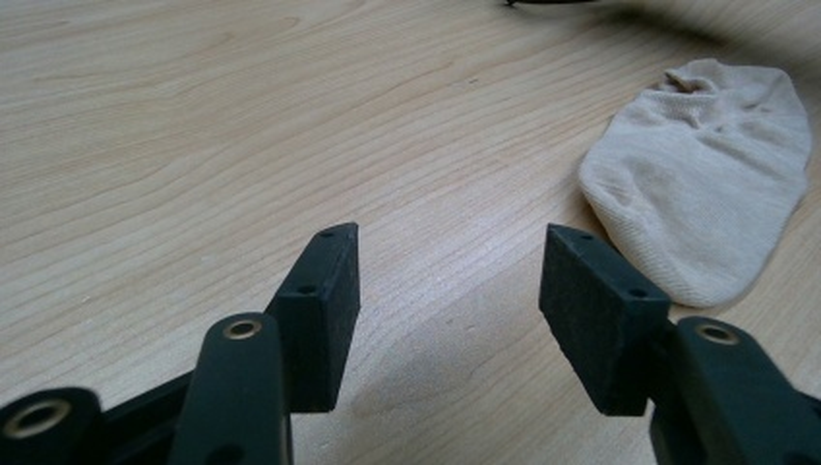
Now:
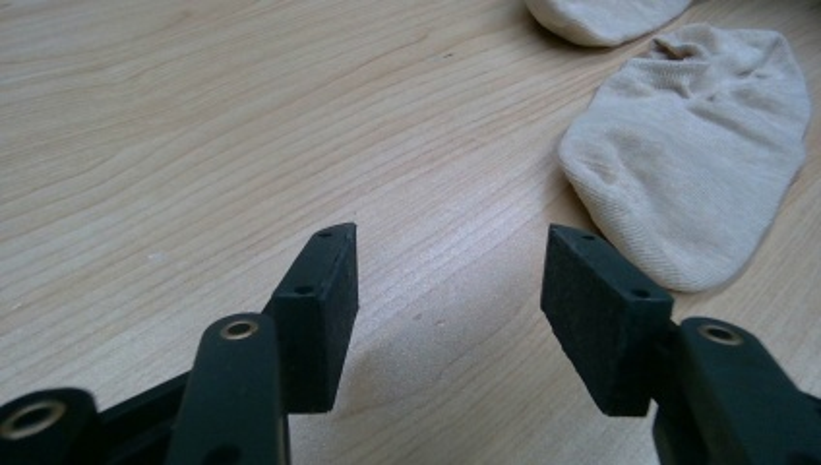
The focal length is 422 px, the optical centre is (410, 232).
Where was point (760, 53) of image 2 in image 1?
[764, 88]
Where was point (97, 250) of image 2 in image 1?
[155, 251]
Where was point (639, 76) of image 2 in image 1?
[652, 107]
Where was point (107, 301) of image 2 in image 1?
[166, 297]
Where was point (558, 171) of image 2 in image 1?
[578, 192]
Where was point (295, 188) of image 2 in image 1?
[334, 200]
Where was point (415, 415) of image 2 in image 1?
[449, 410]
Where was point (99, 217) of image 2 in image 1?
[156, 221]
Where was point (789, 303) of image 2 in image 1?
[792, 321]
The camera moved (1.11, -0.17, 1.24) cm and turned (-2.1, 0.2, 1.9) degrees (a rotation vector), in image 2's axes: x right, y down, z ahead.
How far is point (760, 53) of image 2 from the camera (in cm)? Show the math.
Match in image 1: (764, 88)
Lens distortion: small
Corrected for the turn = (764, 88) rotated by (2.1, -0.2, -1.9) degrees = (761, 59)
Disparity in y = 59 - 53 = 6 px, too small to triangulate
Depth ≈ 20.8 cm
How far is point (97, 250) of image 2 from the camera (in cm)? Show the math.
Match in image 1: (155, 251)
Lens distortion: small
Corrected for the turn = (155, 251) rotated by (2.1, -0.2, -1.9) degrees = (154, 244)
Disparity in x = 154 - 97 = 57 px
Pixels from centre = 154 - 410 = -256 px
Depth = (focal length * move right - pixels from centre * move ahead) / disparity = (422 * 1.11 - (-256) * 1.24) / 57 = (468.42 - (-317.44)) / 57 = 785.86 / 57 = 13.8 cm
